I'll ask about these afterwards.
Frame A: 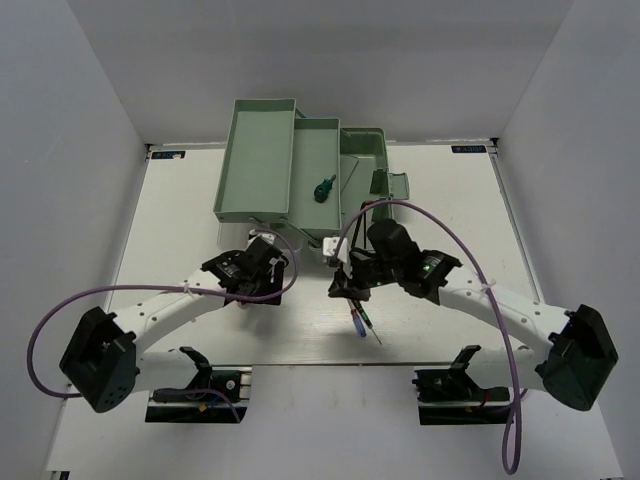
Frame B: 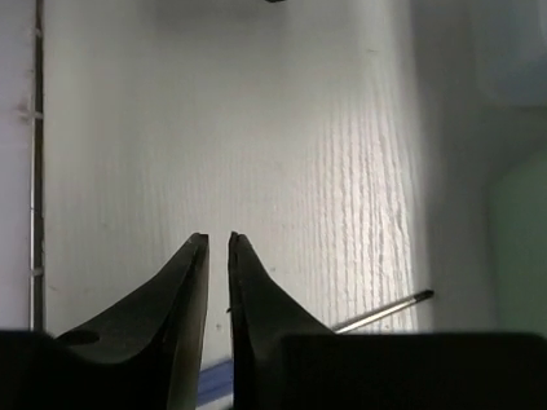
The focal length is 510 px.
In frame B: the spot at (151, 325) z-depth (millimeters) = 82
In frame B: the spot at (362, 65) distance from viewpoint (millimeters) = 309
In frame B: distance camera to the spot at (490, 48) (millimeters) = 313
